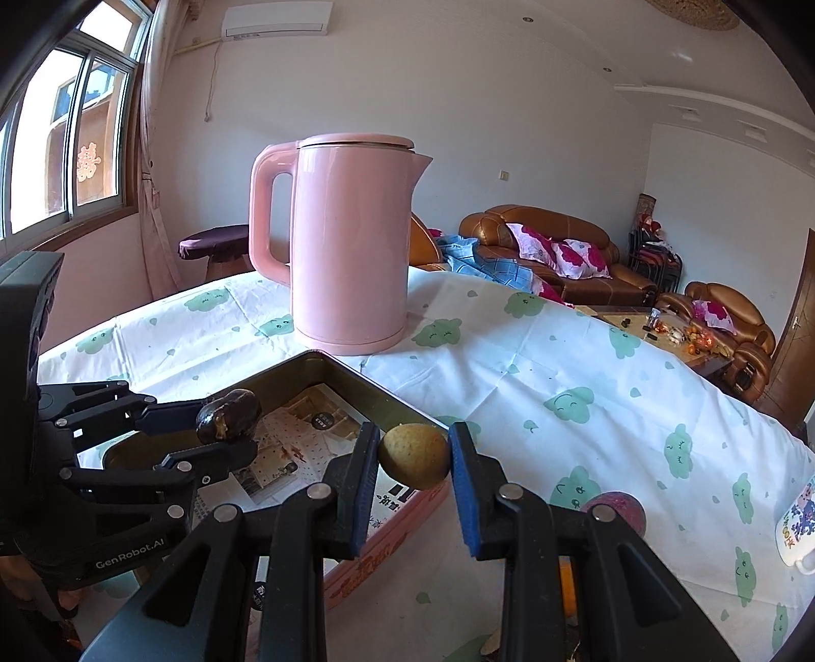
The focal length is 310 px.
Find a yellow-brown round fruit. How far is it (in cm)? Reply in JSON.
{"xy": [415, 456], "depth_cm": 10.5}
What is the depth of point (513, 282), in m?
1.426
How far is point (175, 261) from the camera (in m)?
1.781
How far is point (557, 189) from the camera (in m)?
2.664
